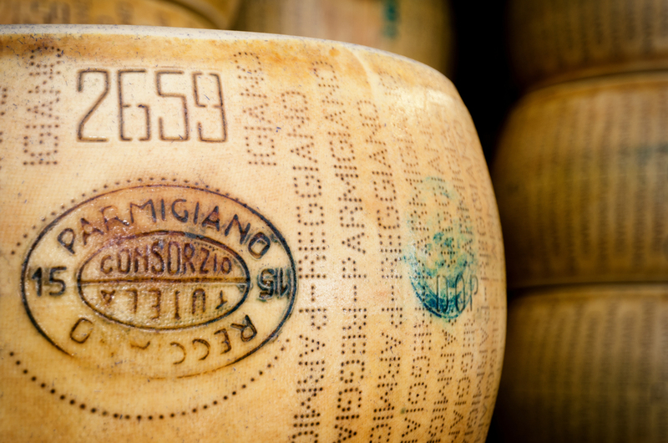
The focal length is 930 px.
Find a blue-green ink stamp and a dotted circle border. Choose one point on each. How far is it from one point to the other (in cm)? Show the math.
Blue-green ink stamp: pixel (442, 249), depth ≈ 45.2 cm
Dotted circle border: pixel (102, 409), depth ≈ 39.2 cm
Difference in the image plane ≈ 16.4 cm
Depth difference = 45.2 - 39.2 = 6.0 cm
Distance = √(difference in the image plane² + depth difference²) = √(16.4² + 6.0²) = 17.5 cm
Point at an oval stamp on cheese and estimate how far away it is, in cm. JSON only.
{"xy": [159, 281], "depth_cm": 39.5}
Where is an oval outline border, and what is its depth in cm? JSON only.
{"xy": [188, 187], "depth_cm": 40.6}
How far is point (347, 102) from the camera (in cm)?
45.1
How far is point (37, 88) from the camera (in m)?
0.420
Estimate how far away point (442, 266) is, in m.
0.452
